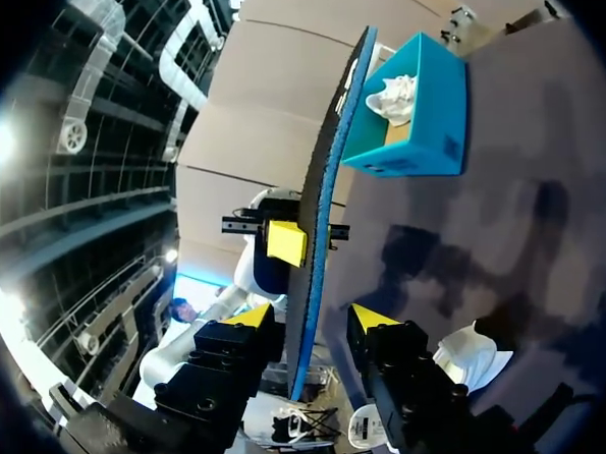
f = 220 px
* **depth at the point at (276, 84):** 1.478 m
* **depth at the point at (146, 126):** 3.799 m
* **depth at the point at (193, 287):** 1.856 m
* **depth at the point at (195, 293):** 1.852 m
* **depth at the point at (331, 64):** 1.405 m
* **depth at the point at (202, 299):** 1.861 m
